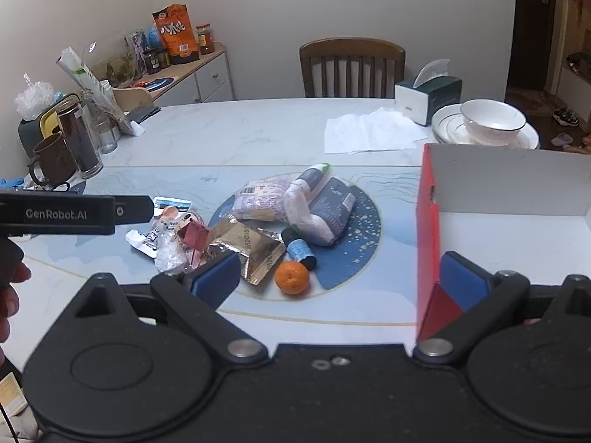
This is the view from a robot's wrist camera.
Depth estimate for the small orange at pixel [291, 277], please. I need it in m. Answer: Its depth is about 0.331 metres.
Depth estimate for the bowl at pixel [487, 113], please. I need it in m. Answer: Its depth is about 0.535 metres.
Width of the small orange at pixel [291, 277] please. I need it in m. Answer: 0.038 metres or so.
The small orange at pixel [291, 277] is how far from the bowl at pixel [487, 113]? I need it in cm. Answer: My estimate is 43.6 centimetres.
